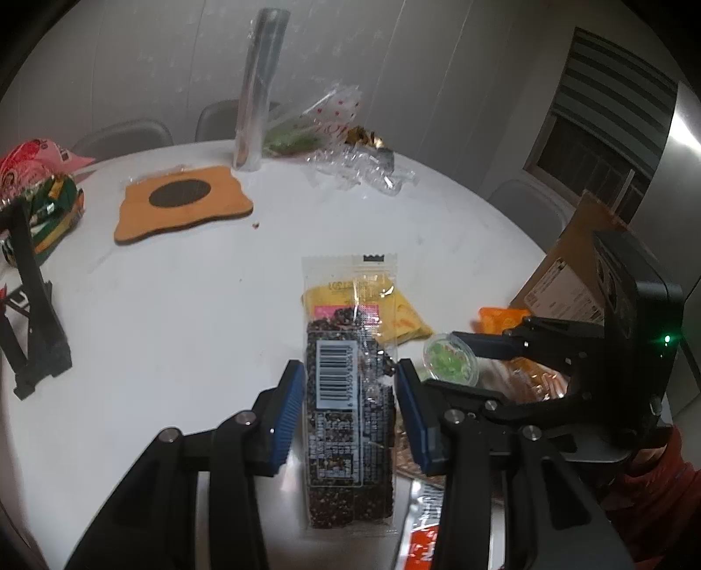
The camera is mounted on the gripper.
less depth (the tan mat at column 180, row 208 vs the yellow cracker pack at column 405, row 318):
the yellow cracker pack
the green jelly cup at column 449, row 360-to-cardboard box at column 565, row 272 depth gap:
5.1 cm
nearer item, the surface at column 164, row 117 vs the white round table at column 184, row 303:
the white round table at column 184, row 303
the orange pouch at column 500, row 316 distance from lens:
25.6 cm
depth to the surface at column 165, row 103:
59.3 cm
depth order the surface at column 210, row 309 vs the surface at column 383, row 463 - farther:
the surface at column 210, row 309
